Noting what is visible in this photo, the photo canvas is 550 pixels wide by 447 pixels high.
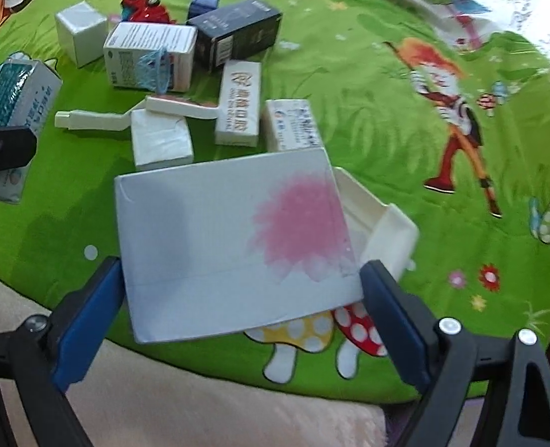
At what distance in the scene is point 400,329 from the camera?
0.279 feet

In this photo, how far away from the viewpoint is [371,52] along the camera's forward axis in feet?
1.01

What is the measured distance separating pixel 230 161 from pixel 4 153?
0.10 meters

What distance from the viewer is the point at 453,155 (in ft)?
0.92

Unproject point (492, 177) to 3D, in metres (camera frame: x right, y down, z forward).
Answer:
(0.254, -0.041, 0.291)

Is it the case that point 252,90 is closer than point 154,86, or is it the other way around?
point 154,86

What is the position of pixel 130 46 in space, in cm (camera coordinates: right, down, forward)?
(-10.3, -12.5, 17.9)

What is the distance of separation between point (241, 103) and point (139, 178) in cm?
12.9

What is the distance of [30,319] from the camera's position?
6.6 cm

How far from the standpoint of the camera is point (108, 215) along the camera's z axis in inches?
7.17

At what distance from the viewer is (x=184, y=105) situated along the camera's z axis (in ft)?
0.54

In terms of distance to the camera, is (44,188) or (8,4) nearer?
(44,188)

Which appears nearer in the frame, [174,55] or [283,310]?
[283,310]

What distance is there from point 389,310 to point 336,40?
310 mm

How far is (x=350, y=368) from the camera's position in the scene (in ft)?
0.62

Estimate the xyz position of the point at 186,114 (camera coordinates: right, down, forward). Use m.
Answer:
(-0.051, -0.063, 0.166)

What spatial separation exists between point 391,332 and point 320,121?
0.20 meters

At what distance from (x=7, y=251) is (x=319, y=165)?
0.21 meters

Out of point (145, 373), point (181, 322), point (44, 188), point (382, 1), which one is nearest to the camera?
point (181, 322)

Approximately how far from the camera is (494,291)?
0.785 feet

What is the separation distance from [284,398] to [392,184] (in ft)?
0.60

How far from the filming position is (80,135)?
0.19 meters

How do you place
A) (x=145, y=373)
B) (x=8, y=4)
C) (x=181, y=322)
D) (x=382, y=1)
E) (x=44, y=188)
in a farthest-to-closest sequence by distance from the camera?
(x=382, y=1) → (x=8, y=4) → (x=44, y=188) → (x=145, y=373) → (x=181, y=322)
